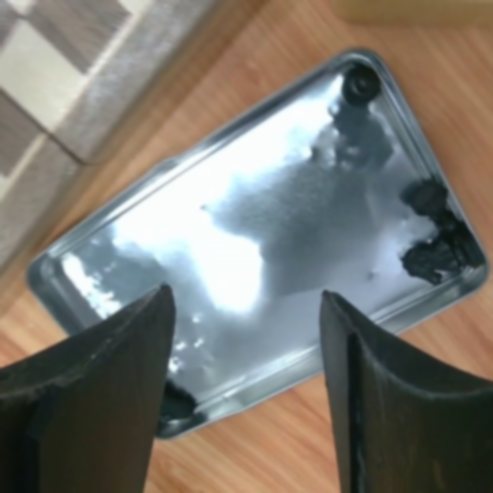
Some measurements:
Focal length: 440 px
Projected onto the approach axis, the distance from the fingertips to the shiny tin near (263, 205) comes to 6 cm.
